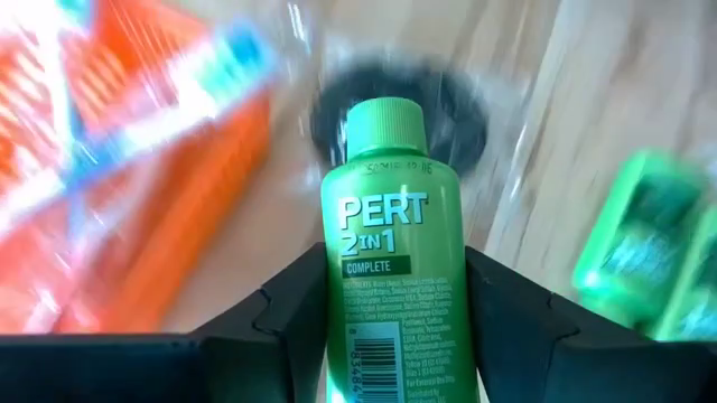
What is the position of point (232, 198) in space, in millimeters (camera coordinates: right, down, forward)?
(-67, -3, 188)

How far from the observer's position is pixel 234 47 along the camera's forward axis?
0.444 feet

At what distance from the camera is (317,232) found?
0.190 m

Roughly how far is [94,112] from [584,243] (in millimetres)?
252

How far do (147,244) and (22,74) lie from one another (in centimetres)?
8.9

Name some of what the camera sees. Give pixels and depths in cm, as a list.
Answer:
- small green bottle [385, 258]: 8.5 cm

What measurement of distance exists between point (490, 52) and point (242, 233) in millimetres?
181

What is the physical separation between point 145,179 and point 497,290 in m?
0.150

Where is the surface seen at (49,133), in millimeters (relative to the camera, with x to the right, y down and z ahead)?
(-135, -31, 156)

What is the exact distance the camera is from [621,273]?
16.9 centimetres

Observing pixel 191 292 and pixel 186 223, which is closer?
pixel 186 223

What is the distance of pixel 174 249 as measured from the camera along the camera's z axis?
0.472ft

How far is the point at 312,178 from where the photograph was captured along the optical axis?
19.7 centimetres

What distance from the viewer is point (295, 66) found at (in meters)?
0.214

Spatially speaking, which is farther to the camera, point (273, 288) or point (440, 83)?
point (440, 83)

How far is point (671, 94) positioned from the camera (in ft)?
0.714

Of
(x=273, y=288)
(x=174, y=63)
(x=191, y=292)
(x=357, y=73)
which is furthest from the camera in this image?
(x=357, y=73)

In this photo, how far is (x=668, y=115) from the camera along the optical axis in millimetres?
214
